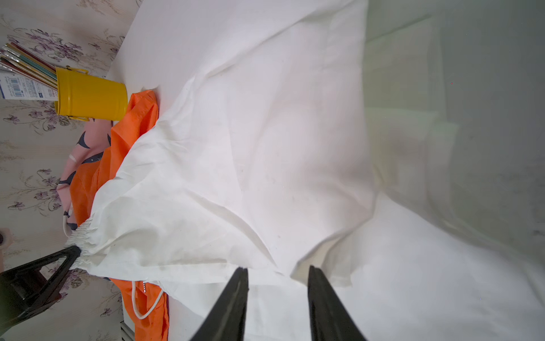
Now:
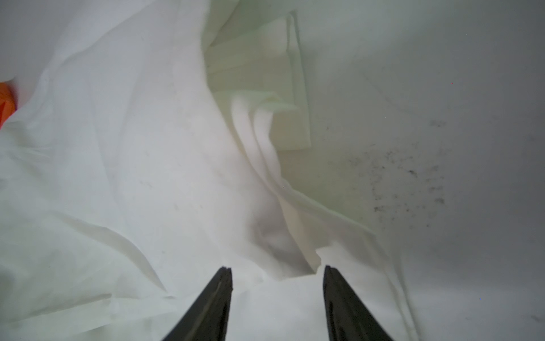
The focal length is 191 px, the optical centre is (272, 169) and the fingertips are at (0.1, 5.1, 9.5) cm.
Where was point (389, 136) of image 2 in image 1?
out of view
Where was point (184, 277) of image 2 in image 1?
[291, 260]
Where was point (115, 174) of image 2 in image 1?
[244, 167]
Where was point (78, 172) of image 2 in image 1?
[208, 163]
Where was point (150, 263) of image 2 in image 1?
[263, 241]
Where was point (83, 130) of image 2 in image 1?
[217, 131]
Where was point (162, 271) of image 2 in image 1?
[276, 251]
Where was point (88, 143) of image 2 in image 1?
[219, 142]
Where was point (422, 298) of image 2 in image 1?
out of view
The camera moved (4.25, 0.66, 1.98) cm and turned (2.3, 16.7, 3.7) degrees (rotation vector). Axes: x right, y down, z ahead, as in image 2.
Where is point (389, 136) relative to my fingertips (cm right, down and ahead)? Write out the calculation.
Match in image 1: out of view, so can't triangulate
Depth: about 10.9 cm
Right of the camera: about 6.7 cm
Down from the camera: about -1.7 cm
From the fingertips = (right, down, depth) - fingertips = (6.7, -1.7, 10.9) - (0.1, 5.1, 9.5) = (6.6, -6.8, 1.4) cm
Would the fingertips close on that exact spot? no
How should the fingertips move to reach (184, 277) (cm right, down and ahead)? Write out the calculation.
Match in image 1: (291, 260)
Lens distortion: small
Without the rotation = (291, 260) rotated by (-2.3, -16.7, -3.7) degrees = (241, 271)
Disparity in x = 241 - 184 = 57 px
Pixels from centre = 241 - 272 = -31 px
Depth = (focal length * move right - pixels from centre * move ahead) / disparity = (191 * 4.25 - (-31) * 1.98) / 57 = (811.75 - (-61.38)) / 57 = 873.13 / 57 = 15.3 cm
Right of the camera: about -7.1 cm
Down from the camera: about 8.1 cm
From the fingertips = (right, down, depth) - fingertips = (-7.1, 8.1, 15.3) - (0.1, 5.1, 9.5) = (-7.2, 3.0, 5.8) cm
Would the fingertips close on that exact spot? no
